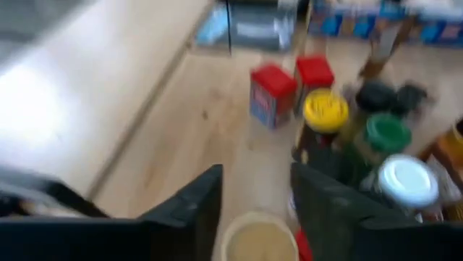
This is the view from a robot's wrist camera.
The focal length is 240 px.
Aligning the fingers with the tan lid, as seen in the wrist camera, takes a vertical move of nine centimetres down.
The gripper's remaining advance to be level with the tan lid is five centimetres.
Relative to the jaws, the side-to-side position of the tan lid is one centimetre right.
